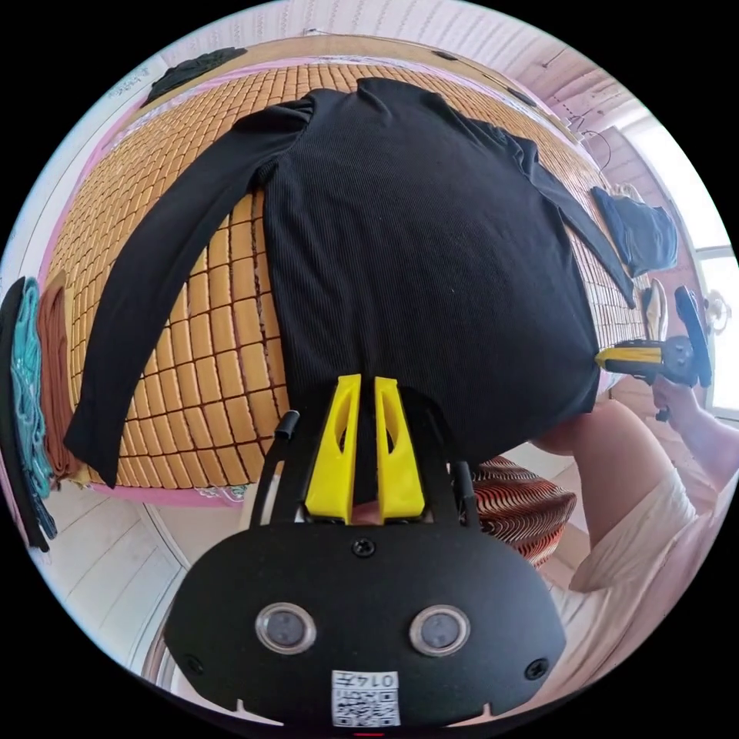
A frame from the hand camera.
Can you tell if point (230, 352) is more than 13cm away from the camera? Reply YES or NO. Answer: YES
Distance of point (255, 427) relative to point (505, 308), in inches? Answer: roughly 11.7in
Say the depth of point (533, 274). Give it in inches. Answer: roughly 9.0in
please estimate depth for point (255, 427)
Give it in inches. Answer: roughly 7.0in
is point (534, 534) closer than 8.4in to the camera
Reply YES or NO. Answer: NO
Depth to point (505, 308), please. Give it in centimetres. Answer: roughly 22.0cm
